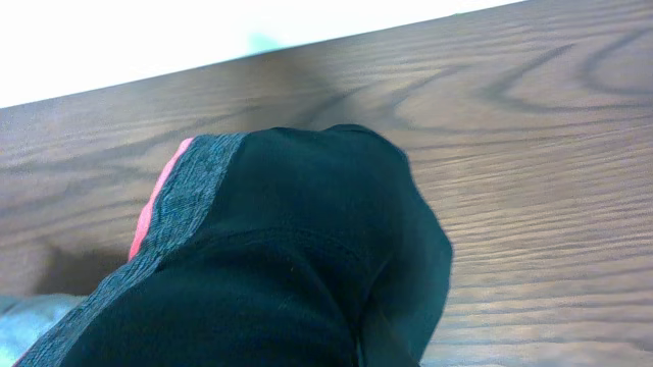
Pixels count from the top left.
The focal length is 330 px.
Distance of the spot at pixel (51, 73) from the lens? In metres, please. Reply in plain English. Estimated at 0.351 m.
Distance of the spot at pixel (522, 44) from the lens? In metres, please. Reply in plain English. Estimated at 0.345 m.
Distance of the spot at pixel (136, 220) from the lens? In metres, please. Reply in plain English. Estimated at 0.324 m.
